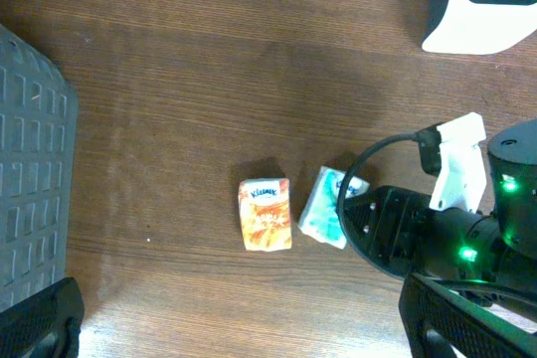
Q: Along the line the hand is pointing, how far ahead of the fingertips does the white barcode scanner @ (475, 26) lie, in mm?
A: 266
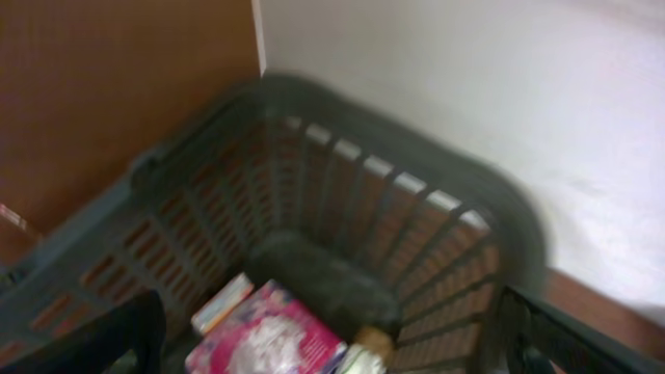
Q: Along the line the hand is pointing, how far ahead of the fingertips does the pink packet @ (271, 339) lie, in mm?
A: 190
